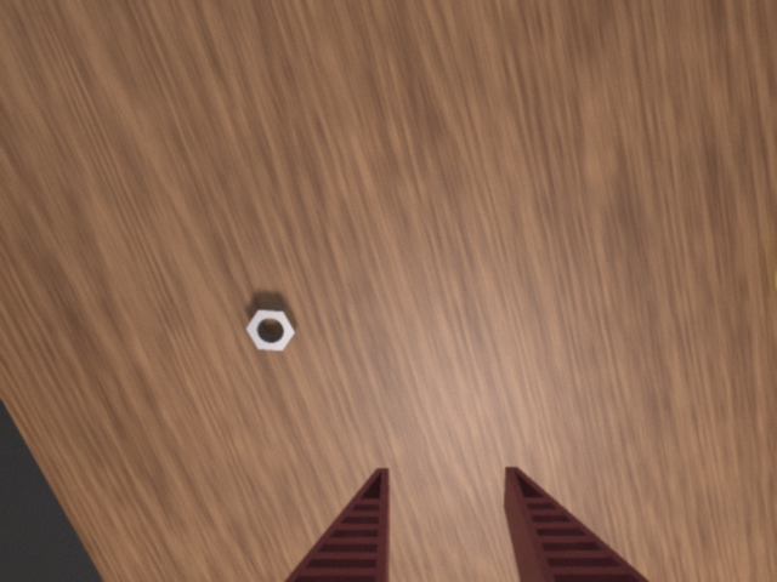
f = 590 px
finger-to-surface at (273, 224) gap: 24.6 centimetres
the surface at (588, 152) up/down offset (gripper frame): up by 5.7 centimetres
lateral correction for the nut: left by 9.1 centimetres
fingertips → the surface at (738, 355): 31.7 centimetres
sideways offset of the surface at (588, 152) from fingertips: right by 9.7 centimetres
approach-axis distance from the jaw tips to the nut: 22.2 centimetres
